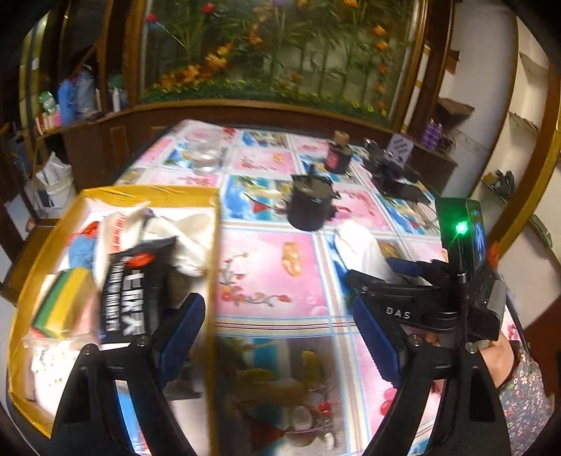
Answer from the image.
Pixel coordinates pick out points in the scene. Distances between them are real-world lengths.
Now find how far pixel (x=331, y=58) is from pixel (x=348, y=181).
approx. 115.5 cm
Now find how far pixel (x=107, y=200) is from pixel (x=216, y=153).
approx. 21.3 cm
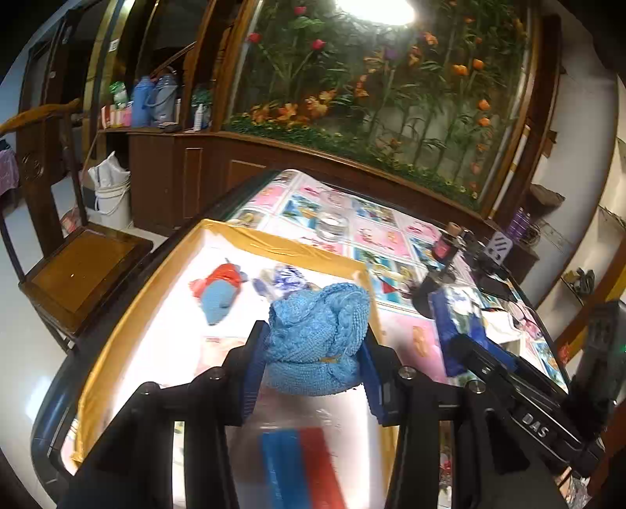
Now find how far pixel (x=146, y=423) is from pixel (x=373, y=129).
approx. 149.3 cm
Now find how far pixel (x=227, y=156) is from pixel (x=447, y=179).
approx. 139.3 cm
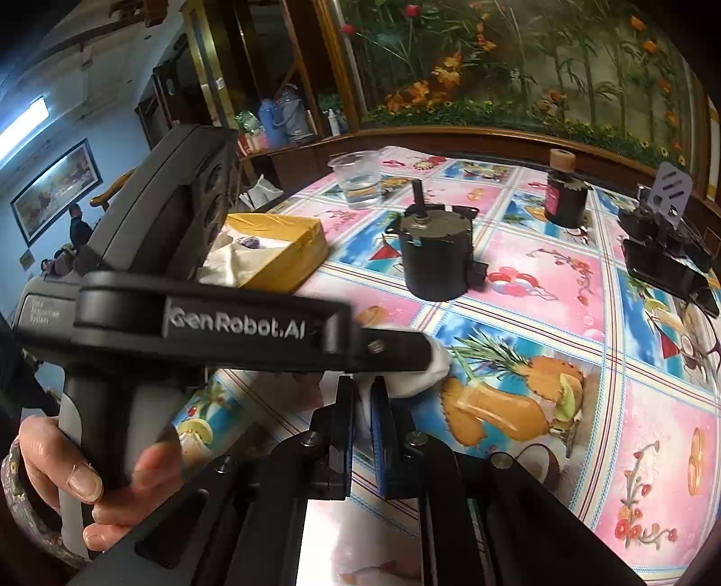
Now find how far pixel (x=209, y=185) is from pixel (x=325, y=287).
approx. 17.7 cm
Now find how far pixel (x=362, y=354) is from pixel (x=385, y=501).
approx. 8.3 cm
